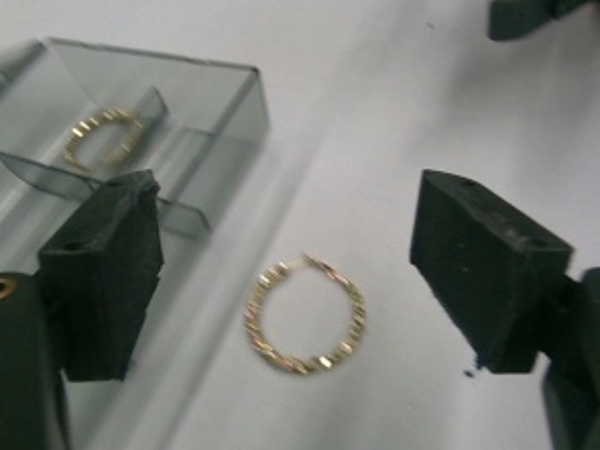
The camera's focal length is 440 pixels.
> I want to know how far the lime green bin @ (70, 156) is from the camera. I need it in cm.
Not in view.
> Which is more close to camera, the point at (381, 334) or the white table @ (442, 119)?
The point at (381, 334).
